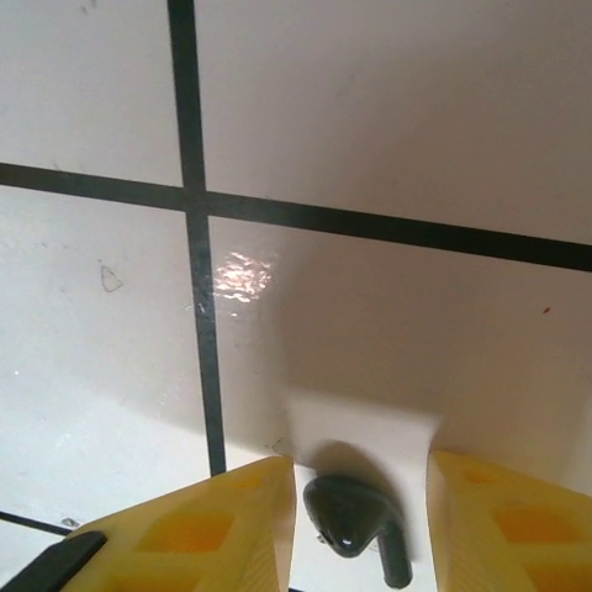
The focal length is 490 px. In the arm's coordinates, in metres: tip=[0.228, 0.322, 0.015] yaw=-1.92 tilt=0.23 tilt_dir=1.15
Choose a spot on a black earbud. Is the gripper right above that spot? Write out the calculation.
Black earbud: at (352, 516)
Where the gripper would land: (359, 480)
Gap right in the picture ≈ -0.001 m
Gap up in the picture ≈ -0.006 m
Picture right, in the arm's axes = (cos(yaw), sin(yaw)) = (cos(-1.92), sin(-1.92)) = (-0.342, -0.940)
Picture up, in the arm's axes = (-sin(yaw), cos(yaw)) = (0.940, -0.342)
Move = gap right × picture right + gap up × picture up = -0.001 × (-0.342, -0.940) + (-0.006) × (0.940, -0.342) = (-0.005, 0.003) m
New position = tip + move = (0.228, 0.322) + (-0.005, 0.003) = (0.223, 0.325) m
Length of the move = √((-0.005)² + 0.003²) = 0.006 m
Lined up (within 0.02 m)? 0.006 < 0.02, so yes
